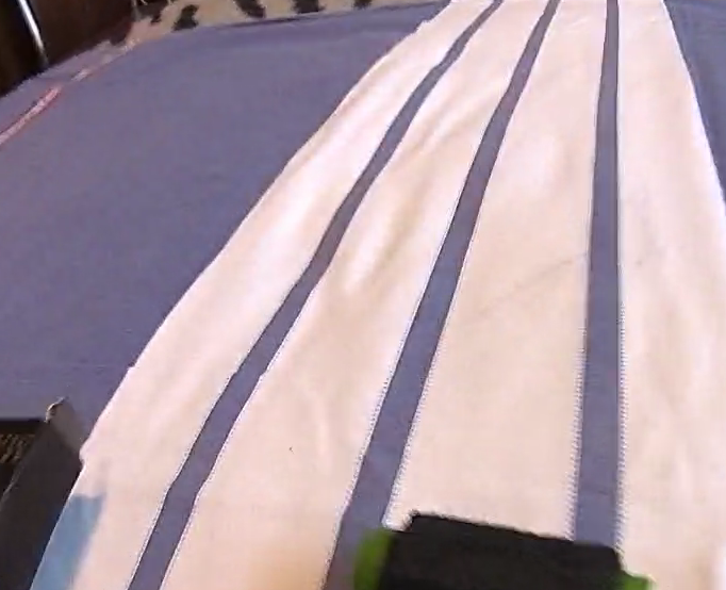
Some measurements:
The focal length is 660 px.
Query: From this vantage point, how far off is pixel (159,326), in inches? Tell me briefly.
Result: Around 9.1 inches.
Query: Give me the range from the camera to pixel (224,161). Answer in inches. Tell me briefly.
Result: 13.5 inches, roughly.
Query: When you look at this picture and think about how far things are from the camera, which would you say is nearer, pixel (187,169) or pixel (459,240)? Answer in a sentence.
Result: The closer one is pixel (459,240).
Query: Judging by depth only, is pixel (619,55) nearer to the viewer than pixel (145,3)? Yes or no?
Result: Yes
Query: I'd like the distance from the camera to pixel (695,545). Answer in inches. Answer in a sentence.
Result: It's 4.6 inches away.
Query: Please compute the straight-line distance between pixel (459,240) and pixel (187,169). Answer in inches. Answer in a sentence.
Result: I get 7.0 inches.
Query: need distance pixel (695,545) to pixel (619,55)
Answer in inches. Tell me briefly.
Result: Looks like 13.8 inches.
